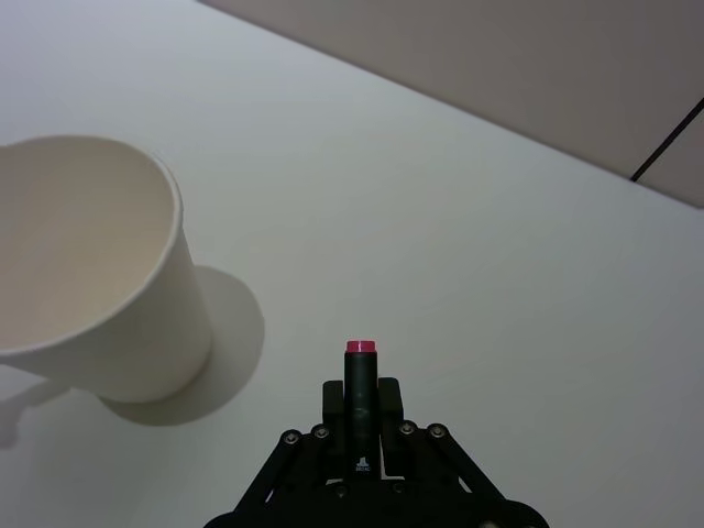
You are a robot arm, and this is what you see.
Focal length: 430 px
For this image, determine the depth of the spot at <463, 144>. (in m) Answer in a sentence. The spot at <463, 144> sits 0.343 m from the camera.
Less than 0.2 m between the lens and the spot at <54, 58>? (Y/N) N.
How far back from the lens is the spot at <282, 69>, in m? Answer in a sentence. The distance between the lens and the spot at <282, 69> is 0.378 m.
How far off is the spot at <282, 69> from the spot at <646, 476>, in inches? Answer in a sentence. The direct distance between the spot at <646, 476> and the spot at <282, 69> works out to 15.3 in.
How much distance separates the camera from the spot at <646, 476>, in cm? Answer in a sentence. The distance from the camera to the spot at <646, 476> is 22.9 cm.
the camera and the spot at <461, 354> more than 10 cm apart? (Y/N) Y.
